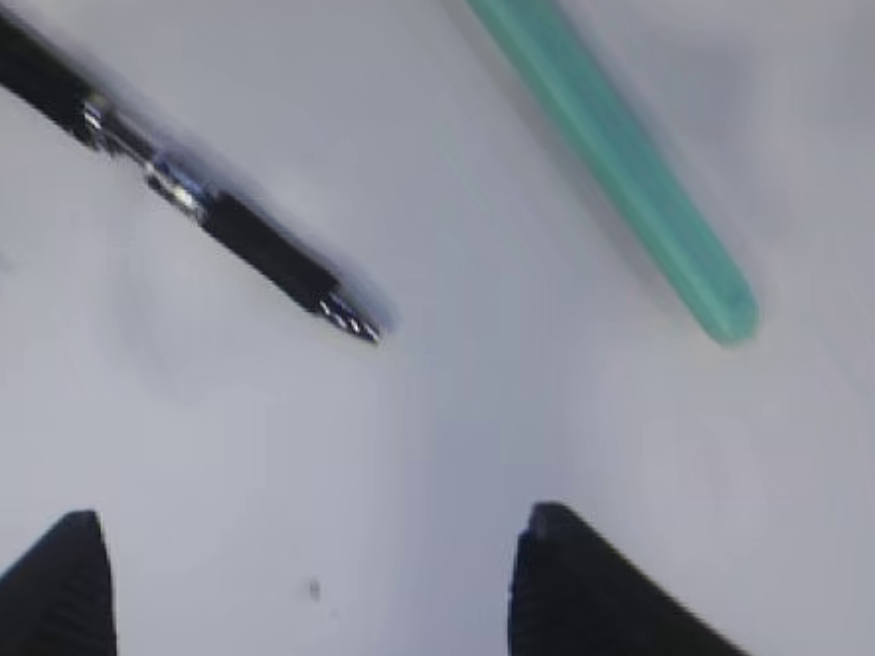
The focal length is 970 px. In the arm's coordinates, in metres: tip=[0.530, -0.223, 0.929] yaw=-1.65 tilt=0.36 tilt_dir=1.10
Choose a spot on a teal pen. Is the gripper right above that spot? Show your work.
Teal pen: at (589, 117)
Going straight down, the gripper lands at: (469, 287)
Error right in the image ≈ 0.026 m
Error up in the image ≈ 0.043 m
Image right, in the arm's axes = (cos(yaw), sin(yaw)) = (cos(-1.65), sin(-1.65)) = (-0.079, -0.997)
Image up, in the arm's axes = (-sin(yaw), cos(yaw)) = (0.997, -0.079)
Move = error right * image right + error up * image up = 0.026 * (-0.079, -0.997) + 0.043 * (0.997, -0.079) = (0.041, -0.029) m
New position = tip + move = (0.530, -0.223) + (0.041, -0.029) = (0.571, -0.252) m
Length of the move = sqrt(0.041^2 + (-0.029)^2) = 0.050 m
Lined up (within 0.02 m)? 0.050 >= 0.02, so no
